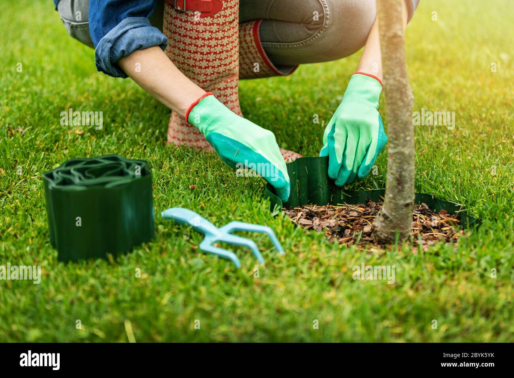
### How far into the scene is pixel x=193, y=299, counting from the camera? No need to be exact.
approx. 42 in

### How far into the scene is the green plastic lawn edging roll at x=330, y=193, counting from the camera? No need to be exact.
approx. 55 in

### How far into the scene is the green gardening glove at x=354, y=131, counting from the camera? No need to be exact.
approx. 54 in

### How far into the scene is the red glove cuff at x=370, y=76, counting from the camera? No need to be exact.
approx. 57 in

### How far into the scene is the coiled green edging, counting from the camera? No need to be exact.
approx. 44 in

